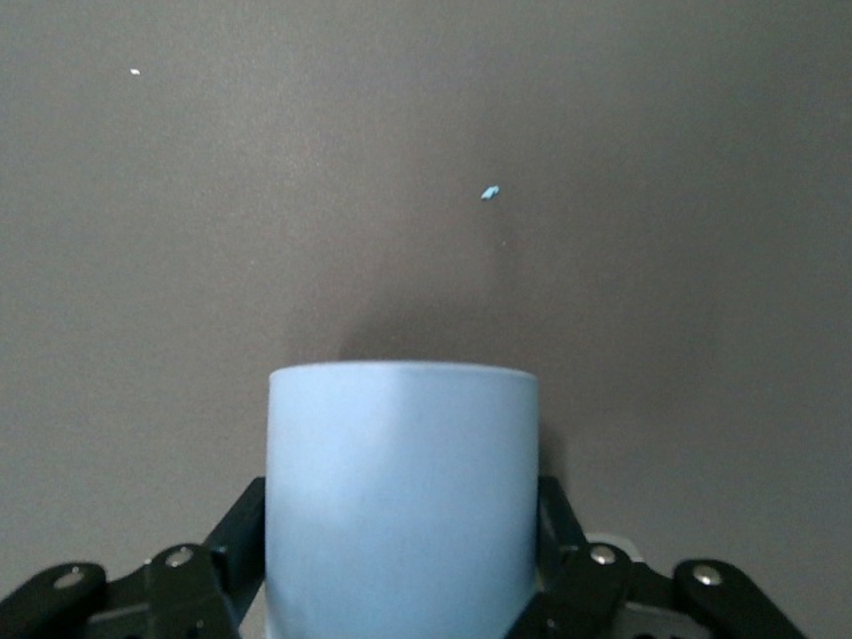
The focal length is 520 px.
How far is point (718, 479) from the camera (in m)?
0.183
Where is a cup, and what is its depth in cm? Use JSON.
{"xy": [404, 462], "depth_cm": 10.7}
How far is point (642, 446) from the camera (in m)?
0.185
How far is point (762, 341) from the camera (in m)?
0.191
